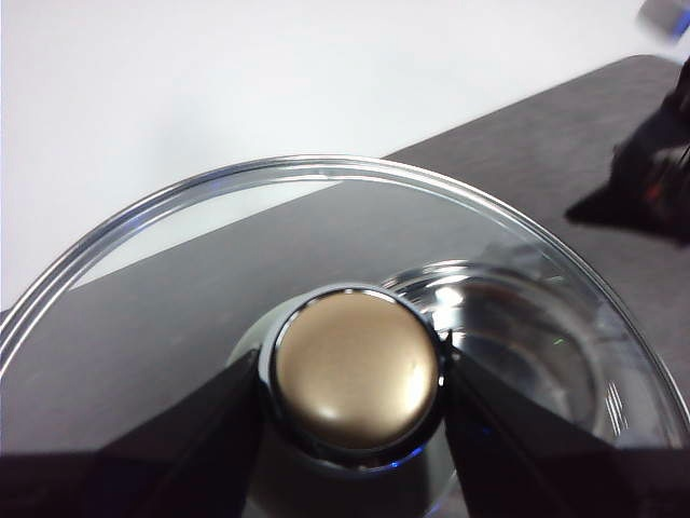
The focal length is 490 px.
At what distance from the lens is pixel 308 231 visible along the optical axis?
621 millimetres

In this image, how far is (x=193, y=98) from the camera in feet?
2.155

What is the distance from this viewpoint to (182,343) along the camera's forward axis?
59.1 centimetres

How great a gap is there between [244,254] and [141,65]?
26.3 cm

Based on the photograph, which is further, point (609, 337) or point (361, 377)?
point (609, 337)

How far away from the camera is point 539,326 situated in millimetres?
201

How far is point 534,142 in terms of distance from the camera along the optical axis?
2.771 ft

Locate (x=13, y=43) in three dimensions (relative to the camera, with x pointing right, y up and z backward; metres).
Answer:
(-0.376, 0.239, -0.540)

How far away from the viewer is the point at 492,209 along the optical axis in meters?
0.208

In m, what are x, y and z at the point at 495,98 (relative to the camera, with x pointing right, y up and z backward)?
(0.253, 0.287, -0.876)

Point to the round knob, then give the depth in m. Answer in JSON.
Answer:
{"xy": [356, 370], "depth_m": 0.107}

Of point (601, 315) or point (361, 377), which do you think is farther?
point (601, 315)

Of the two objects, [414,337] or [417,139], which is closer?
[414,337]

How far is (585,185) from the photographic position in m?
0.741

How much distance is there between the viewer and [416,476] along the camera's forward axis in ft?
0.384

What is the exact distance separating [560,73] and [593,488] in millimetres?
982

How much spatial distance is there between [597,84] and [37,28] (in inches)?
36.23

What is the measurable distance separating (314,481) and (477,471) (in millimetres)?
38
